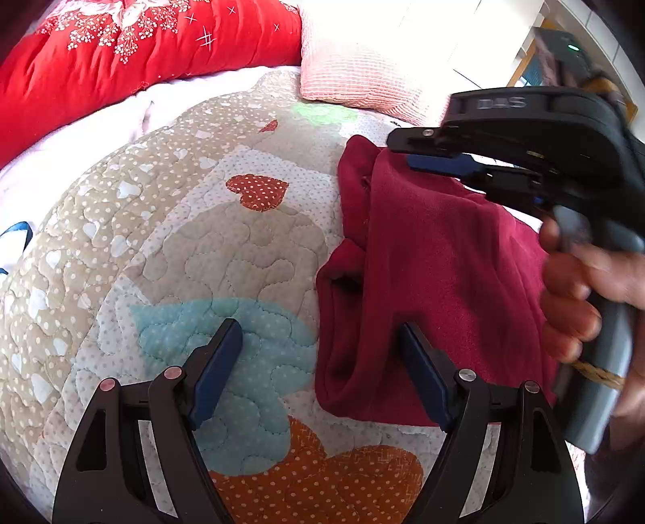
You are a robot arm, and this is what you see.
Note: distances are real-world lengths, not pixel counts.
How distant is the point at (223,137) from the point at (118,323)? 180 millimetres
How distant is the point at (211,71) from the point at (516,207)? 465 millimetres
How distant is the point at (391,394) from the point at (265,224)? 120 millimetres
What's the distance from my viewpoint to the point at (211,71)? 302 millimetres
